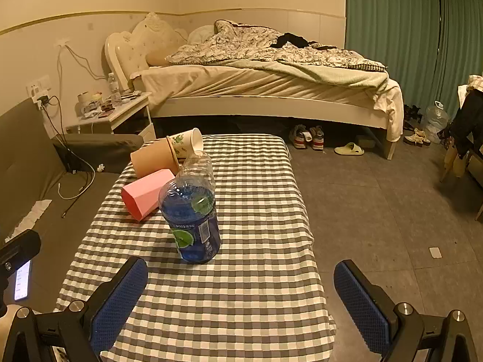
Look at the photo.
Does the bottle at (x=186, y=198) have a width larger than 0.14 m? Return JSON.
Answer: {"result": false}
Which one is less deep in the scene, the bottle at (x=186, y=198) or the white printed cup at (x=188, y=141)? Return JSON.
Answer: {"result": "bottle"}
